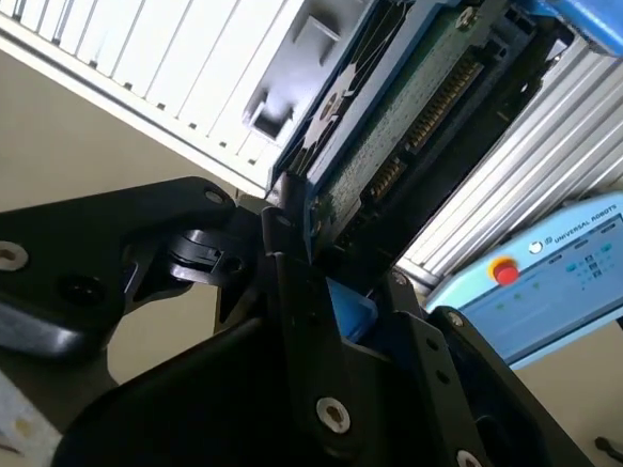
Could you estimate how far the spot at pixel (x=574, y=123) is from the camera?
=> Approximately 495 millimetres.
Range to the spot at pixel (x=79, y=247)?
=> Approximately 76 millimetres.
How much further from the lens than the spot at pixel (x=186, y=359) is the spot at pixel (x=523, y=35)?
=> Approximately 29 millimetres.
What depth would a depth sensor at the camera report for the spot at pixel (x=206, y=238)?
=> Approximately 106 millimetres.
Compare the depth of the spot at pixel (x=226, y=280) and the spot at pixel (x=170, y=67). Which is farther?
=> The spot at pixel (x=170, y=67).
